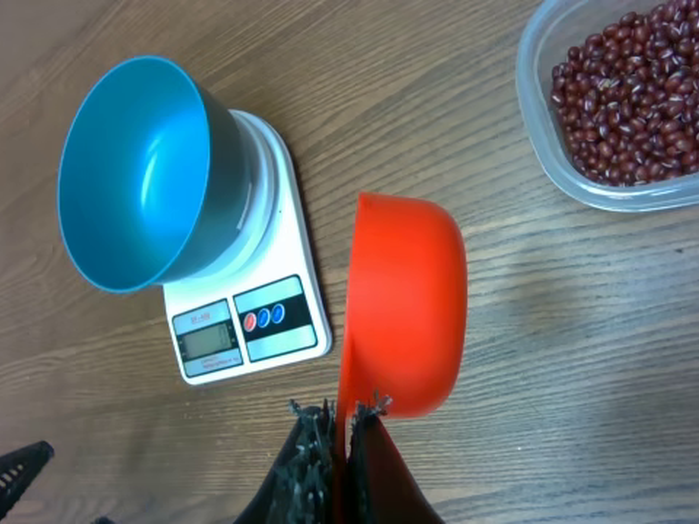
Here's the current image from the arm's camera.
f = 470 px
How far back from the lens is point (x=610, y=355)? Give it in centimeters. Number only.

26.7

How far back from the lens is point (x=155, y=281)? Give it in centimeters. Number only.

30.9

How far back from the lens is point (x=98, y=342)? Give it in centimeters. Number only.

49.8

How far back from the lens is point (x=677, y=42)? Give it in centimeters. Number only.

22.7

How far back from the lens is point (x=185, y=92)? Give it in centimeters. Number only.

35.3

